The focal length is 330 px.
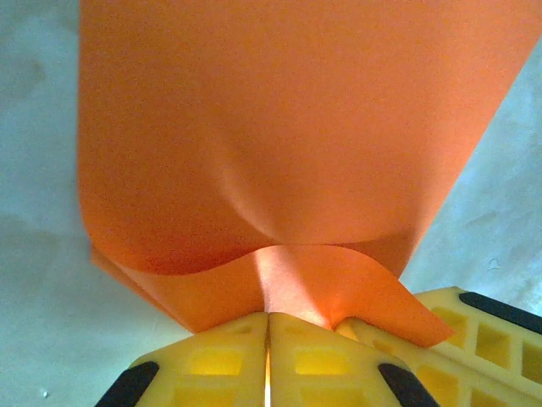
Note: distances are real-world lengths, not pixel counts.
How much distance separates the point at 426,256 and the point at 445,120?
56 millimetres

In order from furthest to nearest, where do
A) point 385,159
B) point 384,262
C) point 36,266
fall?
point 384,262
point 385,159
point 36,266

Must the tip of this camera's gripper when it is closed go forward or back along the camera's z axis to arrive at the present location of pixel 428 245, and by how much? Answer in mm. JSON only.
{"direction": "forward", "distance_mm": 27}

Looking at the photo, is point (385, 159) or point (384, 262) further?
point (384, 262)

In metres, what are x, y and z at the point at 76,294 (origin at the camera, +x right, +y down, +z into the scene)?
(-0.035, 0.016, 0.061)

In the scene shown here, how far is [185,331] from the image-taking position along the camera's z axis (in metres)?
0.079

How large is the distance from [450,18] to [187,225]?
0.072 m

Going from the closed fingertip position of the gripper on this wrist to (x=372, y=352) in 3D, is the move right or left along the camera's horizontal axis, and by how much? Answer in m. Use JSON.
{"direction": "right", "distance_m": 0.021}

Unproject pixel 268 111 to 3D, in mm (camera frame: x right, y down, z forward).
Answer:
(0, -17, 60)

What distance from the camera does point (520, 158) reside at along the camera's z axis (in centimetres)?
12.4

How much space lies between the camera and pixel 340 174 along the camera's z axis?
0.077m

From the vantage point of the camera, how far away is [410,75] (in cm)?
7.5

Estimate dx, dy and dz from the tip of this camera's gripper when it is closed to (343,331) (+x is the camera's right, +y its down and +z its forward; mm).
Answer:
(23, 4, 8)

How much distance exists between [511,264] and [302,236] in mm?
162

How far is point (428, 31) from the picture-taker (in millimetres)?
71

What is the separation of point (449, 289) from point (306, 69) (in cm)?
8.8

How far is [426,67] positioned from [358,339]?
72 mm

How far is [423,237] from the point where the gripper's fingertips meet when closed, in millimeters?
63

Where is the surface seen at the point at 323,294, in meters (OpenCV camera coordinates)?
(0.017, 0.025, 0.096)

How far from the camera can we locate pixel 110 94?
48 mm

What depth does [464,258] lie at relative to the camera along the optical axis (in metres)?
0.143

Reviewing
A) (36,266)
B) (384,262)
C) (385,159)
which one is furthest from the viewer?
(384,262)

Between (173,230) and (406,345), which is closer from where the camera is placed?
(173,230)

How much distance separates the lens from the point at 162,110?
51 mm

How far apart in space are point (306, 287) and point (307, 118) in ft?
0.153

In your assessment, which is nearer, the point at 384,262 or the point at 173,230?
the point at 173,230

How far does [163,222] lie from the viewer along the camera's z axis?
2.40 inches
